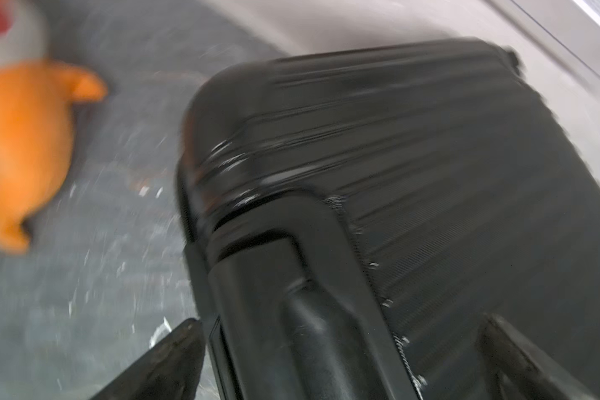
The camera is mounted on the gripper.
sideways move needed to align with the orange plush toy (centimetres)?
left 27.6
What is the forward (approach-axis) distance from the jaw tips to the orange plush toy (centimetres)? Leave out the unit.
17.5
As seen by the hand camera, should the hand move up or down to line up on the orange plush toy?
up
